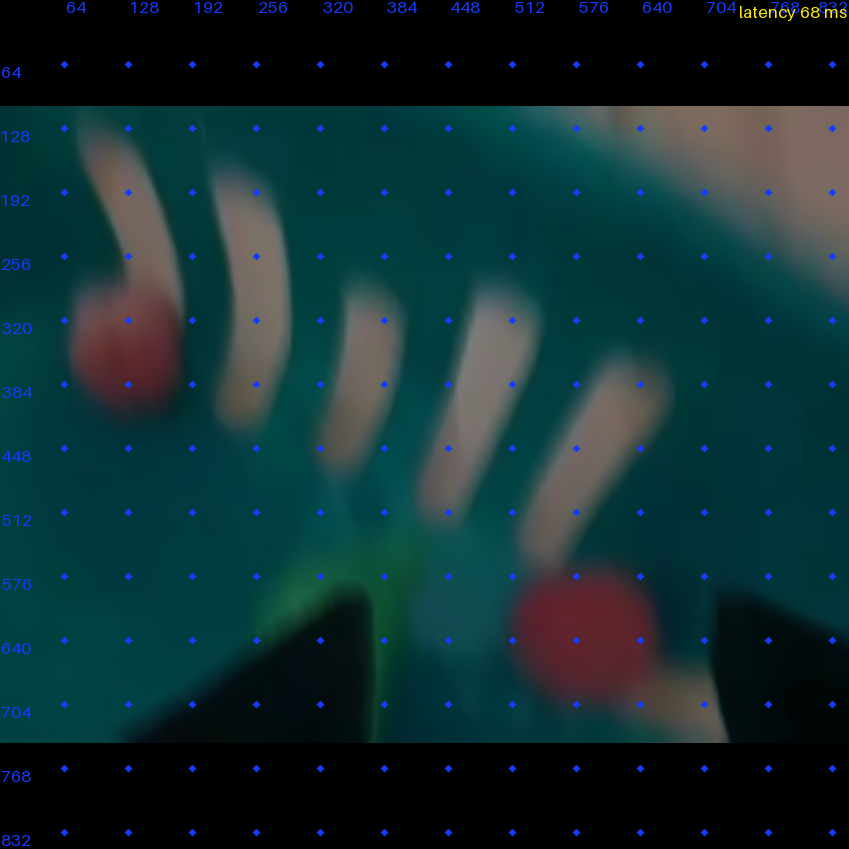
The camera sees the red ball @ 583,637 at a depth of 8 inches.
